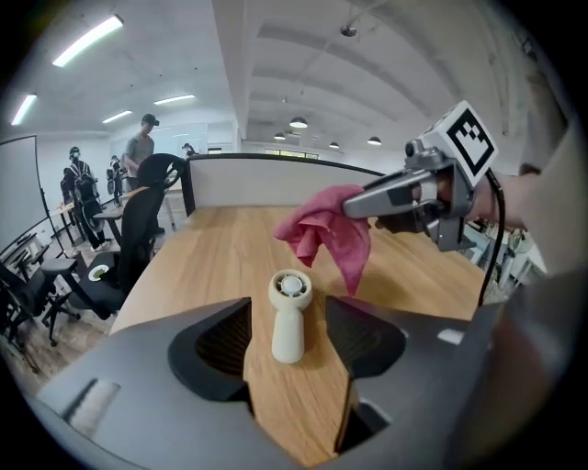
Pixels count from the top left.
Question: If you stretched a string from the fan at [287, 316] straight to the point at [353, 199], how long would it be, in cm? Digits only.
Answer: 17.3

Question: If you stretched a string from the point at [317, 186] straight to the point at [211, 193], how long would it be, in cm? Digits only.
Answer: 56.4

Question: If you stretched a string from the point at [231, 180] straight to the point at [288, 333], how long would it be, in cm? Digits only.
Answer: 67.3

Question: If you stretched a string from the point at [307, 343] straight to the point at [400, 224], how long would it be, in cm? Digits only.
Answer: 20.8

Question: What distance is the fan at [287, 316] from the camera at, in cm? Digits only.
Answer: 17.7

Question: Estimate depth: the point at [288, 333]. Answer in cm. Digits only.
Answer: 15.5

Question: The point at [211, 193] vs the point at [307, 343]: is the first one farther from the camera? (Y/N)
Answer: Y

